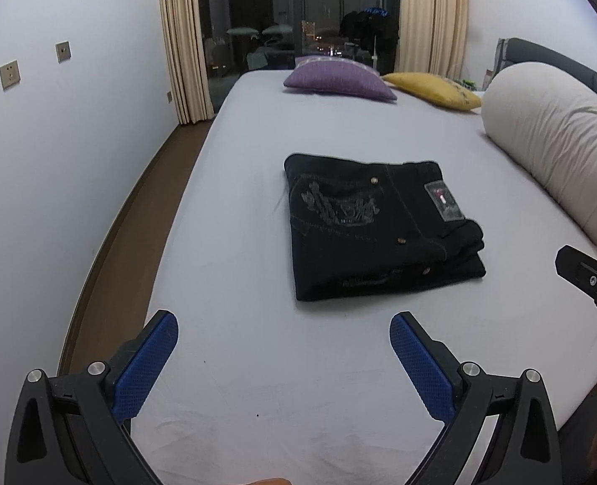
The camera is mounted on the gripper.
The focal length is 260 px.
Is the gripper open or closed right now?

The gripper is open, with its two blue-padded fingers spread apart.

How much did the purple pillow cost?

Can't tell from the photo

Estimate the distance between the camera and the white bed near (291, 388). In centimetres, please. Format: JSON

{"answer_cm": 19.8}

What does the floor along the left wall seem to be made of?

Brown wood or wood-look flooring

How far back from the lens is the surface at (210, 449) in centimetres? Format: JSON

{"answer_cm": 15.3}

